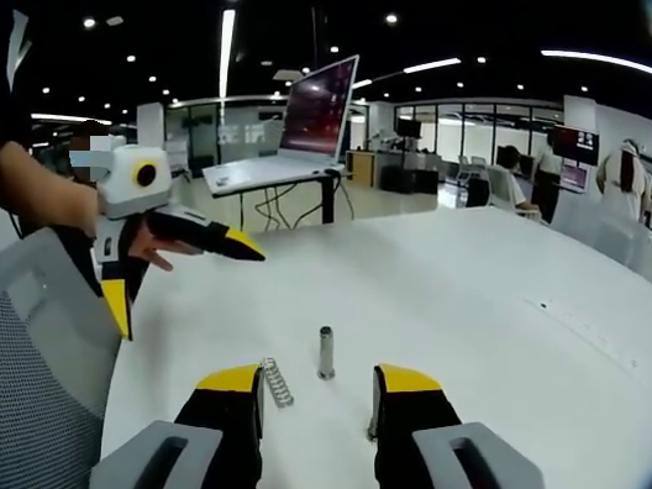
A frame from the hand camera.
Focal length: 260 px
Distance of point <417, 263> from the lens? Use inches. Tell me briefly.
Point <417, 263> sits 17.9 inches from the camera.
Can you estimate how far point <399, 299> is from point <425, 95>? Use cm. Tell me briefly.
The distance of point <425, 95> from point <399, 299> is about 646.5 centimeters.
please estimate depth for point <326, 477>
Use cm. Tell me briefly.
Along the camera's viewing axis, point <326, 477> is 13.1 centimeters out.
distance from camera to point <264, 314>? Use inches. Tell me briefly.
Looking through the camera, point <264, 314> is about 12.5 inches away.
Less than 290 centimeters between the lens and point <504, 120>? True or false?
False.
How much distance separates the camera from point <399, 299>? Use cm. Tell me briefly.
Point <399, 299> is at a depth of 35.3 centimeters.
